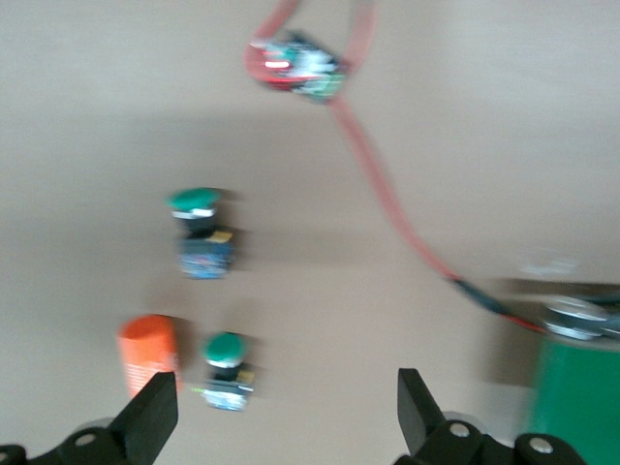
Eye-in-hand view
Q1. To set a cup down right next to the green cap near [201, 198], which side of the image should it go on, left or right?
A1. Left

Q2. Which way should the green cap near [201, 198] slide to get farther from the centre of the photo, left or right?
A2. Left

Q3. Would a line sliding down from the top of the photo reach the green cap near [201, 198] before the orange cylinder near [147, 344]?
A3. Yes

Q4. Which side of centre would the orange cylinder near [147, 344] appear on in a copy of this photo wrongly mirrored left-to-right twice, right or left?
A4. Left

